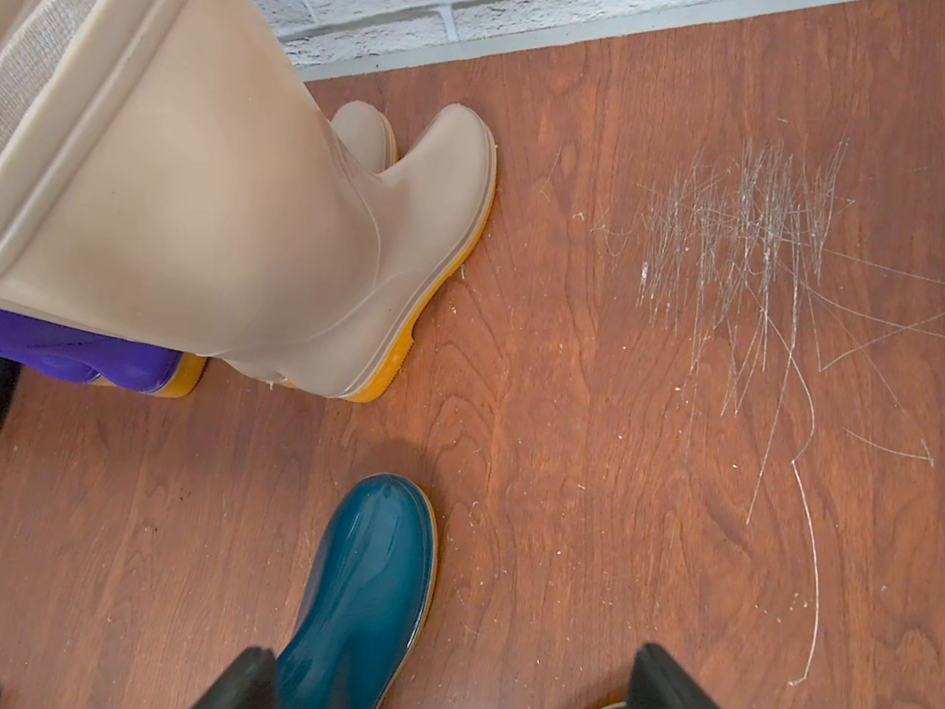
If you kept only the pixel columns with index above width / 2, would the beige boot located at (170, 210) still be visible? no
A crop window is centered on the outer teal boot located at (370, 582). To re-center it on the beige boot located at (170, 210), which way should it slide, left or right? left
